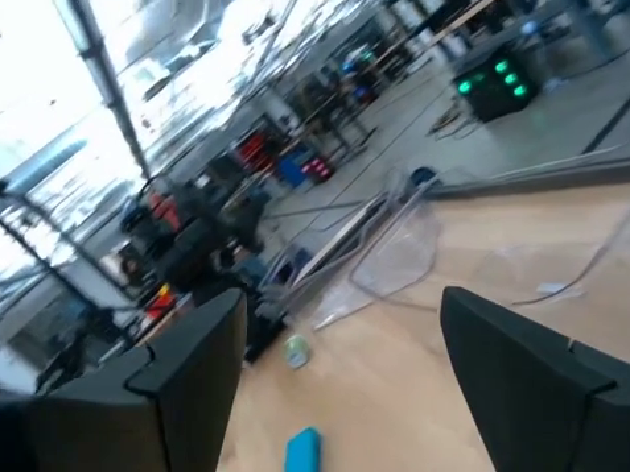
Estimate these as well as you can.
What is the distance between the camera and the teal block near <303, 451>? (in meters) A rough figure will do. -> 0.4
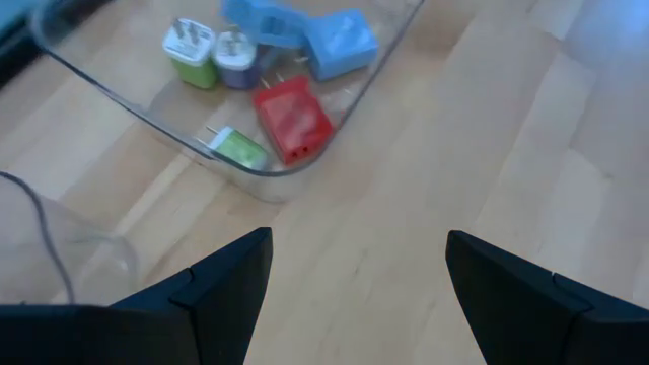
What is the distance between the camera and the spot at pixel <489, 162>? (in meters) A rough figure will do. -> 0.3
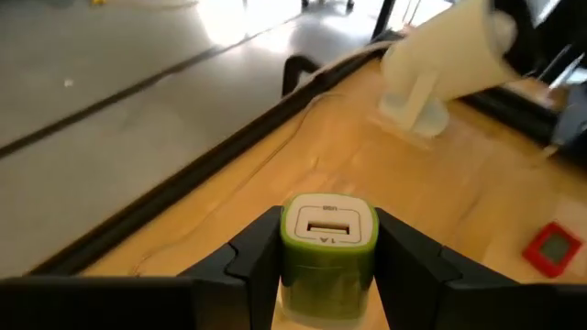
What is the distance between the camera and the spot at pixel <317, 67>? (in meters) A rough figure will do. -> 0.4
